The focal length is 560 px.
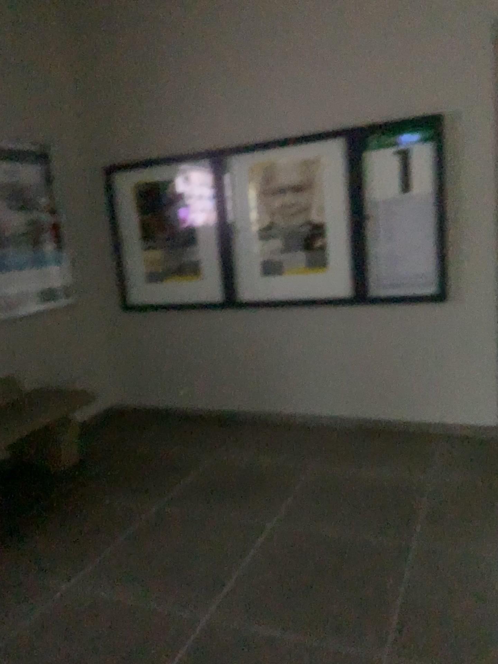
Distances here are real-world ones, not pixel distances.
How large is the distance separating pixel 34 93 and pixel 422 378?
11.1 ft

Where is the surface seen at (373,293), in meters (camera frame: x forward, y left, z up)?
(3.73, -0.84, 0.21)

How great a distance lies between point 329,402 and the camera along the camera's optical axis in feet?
13.1

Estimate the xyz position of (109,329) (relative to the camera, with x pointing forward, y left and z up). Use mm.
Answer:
(4609, 1143, -39)

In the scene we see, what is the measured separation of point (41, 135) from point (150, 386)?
207 cm

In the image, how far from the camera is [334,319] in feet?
12.7

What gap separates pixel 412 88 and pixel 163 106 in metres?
1.75

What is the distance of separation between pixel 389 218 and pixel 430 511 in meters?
1.80

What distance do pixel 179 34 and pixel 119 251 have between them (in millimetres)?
1641

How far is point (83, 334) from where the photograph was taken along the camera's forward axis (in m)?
4.49

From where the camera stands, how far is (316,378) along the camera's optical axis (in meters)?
3.99

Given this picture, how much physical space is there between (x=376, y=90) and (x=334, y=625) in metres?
2.94

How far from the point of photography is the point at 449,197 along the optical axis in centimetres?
342

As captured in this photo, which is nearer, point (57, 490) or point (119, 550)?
point (119, 550)

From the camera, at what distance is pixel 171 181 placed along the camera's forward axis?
411 cm

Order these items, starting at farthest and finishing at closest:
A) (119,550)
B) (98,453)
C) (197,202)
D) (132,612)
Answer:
(197,202) → (98,453) → (119,550) → (132,612)

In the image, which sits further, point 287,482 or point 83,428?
point 83,428

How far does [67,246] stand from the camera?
169 inches

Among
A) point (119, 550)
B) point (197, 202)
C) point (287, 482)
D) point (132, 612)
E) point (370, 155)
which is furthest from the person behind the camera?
point (197, 202)

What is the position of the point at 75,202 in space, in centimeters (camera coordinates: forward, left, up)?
(435, 134, 95)

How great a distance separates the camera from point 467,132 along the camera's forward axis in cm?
331

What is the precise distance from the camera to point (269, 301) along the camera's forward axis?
4020 mm

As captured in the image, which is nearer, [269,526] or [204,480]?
[269,526]
